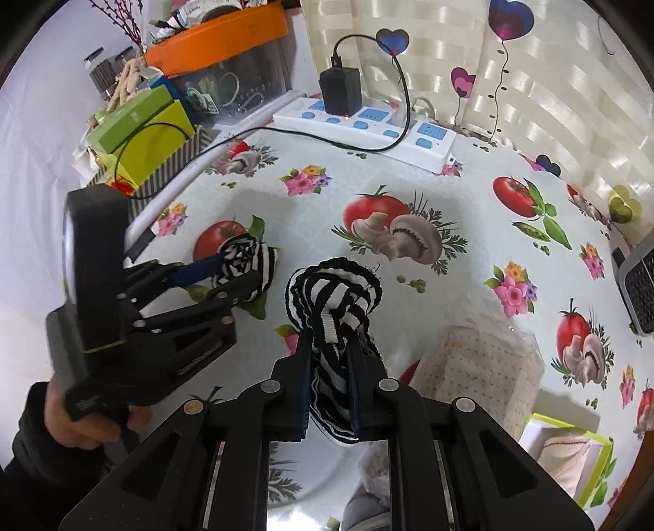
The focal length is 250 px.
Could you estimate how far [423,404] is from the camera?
65mm

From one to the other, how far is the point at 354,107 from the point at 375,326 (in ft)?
0.926

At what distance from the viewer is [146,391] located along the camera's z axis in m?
0.094

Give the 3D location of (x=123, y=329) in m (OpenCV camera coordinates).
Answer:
(-0.101, 0.027, 0.093)

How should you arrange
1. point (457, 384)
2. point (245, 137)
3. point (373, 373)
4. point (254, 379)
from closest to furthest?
point (373, 373)
point (457, 384)
point (254, 379)
point (245, 137)

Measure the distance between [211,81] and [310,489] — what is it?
571 mm

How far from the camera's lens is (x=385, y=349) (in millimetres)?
179

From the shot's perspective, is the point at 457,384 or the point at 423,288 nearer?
the point at 457,384

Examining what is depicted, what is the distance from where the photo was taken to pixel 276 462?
14.8 cm

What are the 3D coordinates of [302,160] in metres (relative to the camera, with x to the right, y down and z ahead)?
(-0.028, -0.142, 0.291)

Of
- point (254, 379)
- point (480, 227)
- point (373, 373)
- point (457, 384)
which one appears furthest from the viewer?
point (480, 227)

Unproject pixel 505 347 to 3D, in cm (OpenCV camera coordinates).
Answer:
(9.7, 3.9, 10.5)

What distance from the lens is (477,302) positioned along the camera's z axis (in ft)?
0.601

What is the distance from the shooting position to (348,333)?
0.362 ft

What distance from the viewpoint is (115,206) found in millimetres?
70

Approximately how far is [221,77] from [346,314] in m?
0.463

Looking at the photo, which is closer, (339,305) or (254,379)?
(339,305)

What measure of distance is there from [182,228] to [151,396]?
225mm

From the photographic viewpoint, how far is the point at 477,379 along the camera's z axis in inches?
4.13

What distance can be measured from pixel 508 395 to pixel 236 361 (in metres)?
0.194

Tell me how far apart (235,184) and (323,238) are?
0.149 m

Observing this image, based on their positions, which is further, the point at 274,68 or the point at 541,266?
the point at 274,68

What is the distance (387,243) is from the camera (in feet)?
0.723
